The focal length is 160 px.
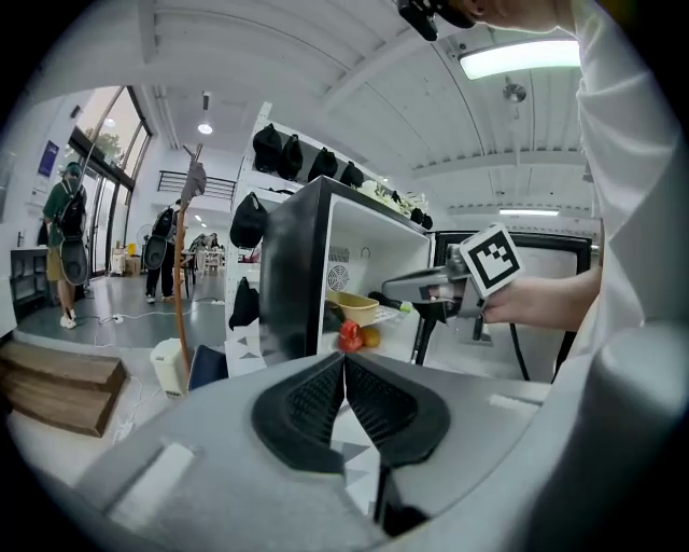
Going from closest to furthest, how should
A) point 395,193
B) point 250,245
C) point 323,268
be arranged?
point 323,268
point 250,245
point 395,193

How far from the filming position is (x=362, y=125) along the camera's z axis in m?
1.68

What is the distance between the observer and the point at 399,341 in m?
0.53

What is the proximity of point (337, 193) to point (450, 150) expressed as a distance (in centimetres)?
284.2

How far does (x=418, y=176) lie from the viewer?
2544 millimetres

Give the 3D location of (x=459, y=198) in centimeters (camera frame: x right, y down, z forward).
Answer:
(267.2, -172.8, 310.7)

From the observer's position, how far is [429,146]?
187.2 cm

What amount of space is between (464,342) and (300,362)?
23.6cm

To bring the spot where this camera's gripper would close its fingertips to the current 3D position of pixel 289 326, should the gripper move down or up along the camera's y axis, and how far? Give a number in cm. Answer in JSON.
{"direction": "down", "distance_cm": 4.4}

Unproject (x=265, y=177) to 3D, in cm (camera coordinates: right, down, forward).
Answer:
(-41.7, -51.4, 74.6)

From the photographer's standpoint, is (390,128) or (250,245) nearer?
(250,245)

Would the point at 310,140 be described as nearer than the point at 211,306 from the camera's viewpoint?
Yes

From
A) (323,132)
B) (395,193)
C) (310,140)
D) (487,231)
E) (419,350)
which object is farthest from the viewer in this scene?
(323,132)

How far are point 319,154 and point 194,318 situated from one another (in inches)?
92.29

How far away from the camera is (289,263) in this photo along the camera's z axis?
28.9 centimetres

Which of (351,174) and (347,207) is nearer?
(347,207)

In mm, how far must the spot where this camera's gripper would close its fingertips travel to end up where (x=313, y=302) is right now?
135

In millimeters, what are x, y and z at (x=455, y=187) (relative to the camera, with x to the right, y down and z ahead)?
(2269, -1749, 2677)

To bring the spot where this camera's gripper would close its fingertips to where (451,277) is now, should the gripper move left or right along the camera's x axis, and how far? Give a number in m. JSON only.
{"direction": "right", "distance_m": 0.131}

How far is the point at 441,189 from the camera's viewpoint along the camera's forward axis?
2882 millimetres

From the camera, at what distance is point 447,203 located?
136.64 inches

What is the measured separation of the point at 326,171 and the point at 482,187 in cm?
336.7

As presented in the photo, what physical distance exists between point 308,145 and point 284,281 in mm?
989

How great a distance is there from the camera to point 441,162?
2.17m

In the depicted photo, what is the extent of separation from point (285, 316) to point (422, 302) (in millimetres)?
240

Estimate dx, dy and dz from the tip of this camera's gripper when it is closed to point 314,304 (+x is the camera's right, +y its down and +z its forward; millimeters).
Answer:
(-50, -8, 125)

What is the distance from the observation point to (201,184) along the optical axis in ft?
2.14
